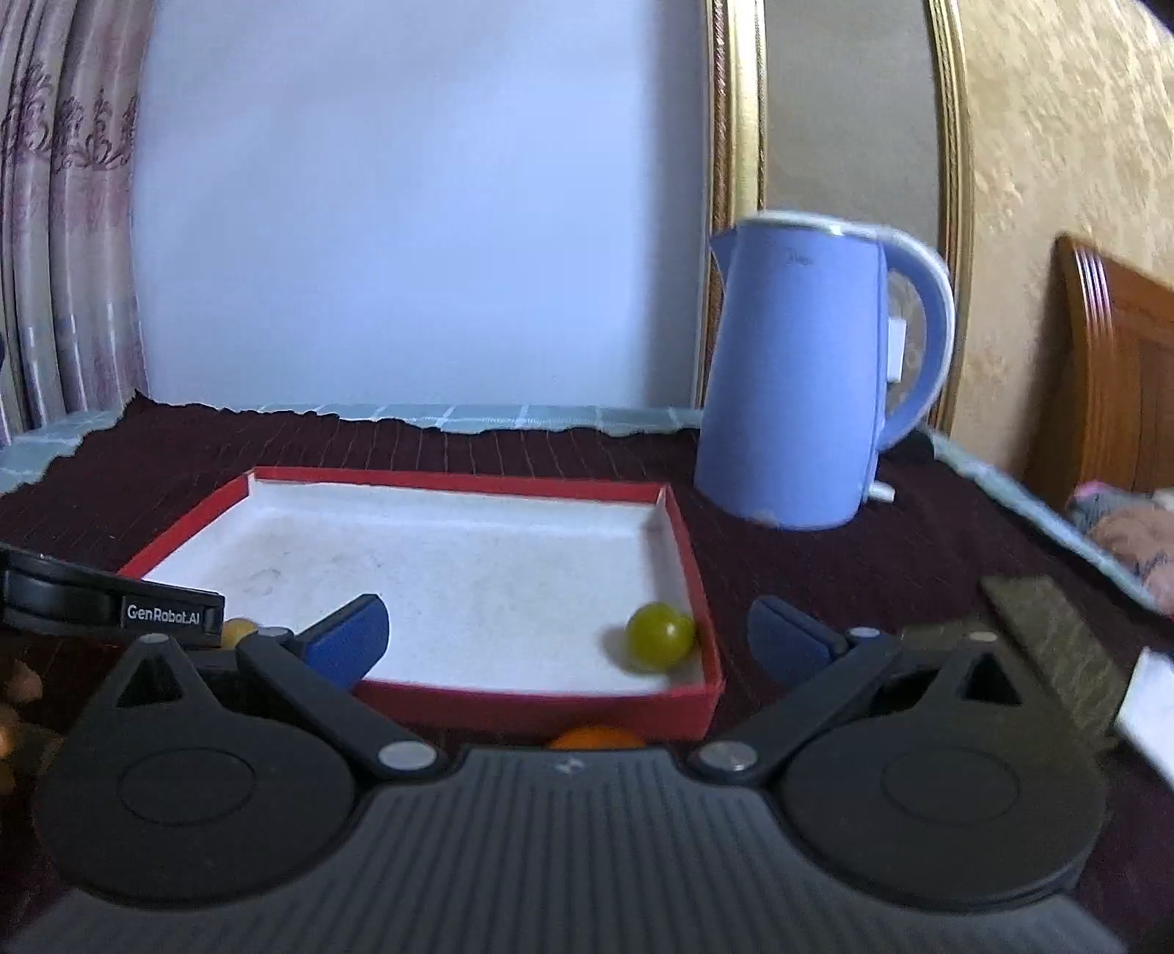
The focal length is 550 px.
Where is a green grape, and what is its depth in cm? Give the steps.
Pixel: (656, 635)
Edges: (644, 666), (673, 607)
Size in the image = √((673 - 644)² + (666 - 607)²) = 66 px
True size ≈ 3.0 cm
Distance = focal length · true size / size in the image = 550 · 3.0 / 66 = 25.0 cm
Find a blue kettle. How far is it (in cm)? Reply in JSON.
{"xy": [799, 382], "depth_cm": 36.7}
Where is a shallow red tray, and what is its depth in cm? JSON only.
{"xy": [682, 565], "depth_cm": 29.8}
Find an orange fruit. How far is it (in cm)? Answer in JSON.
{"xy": [596, 736], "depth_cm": 18.1}
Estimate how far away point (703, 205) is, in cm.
71.2
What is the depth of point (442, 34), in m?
0.69
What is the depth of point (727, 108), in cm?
59.6
